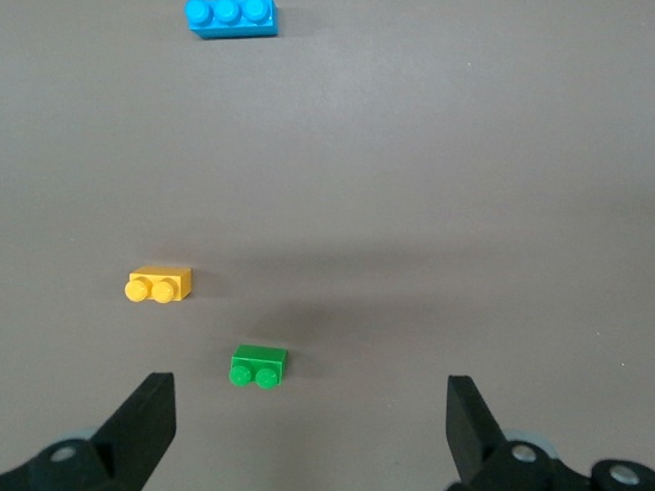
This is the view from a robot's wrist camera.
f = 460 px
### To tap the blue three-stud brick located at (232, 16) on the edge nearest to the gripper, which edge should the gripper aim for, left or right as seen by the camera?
Right.

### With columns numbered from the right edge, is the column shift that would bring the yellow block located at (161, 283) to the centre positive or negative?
Negative.

